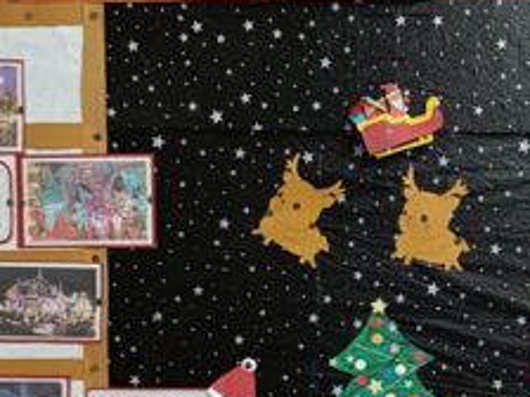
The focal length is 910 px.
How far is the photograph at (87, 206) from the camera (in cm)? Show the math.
Edge pixels: (20, 200), (154, 200)
True size ≈ 19.4 cm
Size in pixels = 154 - 20 = 134 px
Depth = focal length · true size / size in pixels = 910 · 19.4 / 134 = 131.7 cm
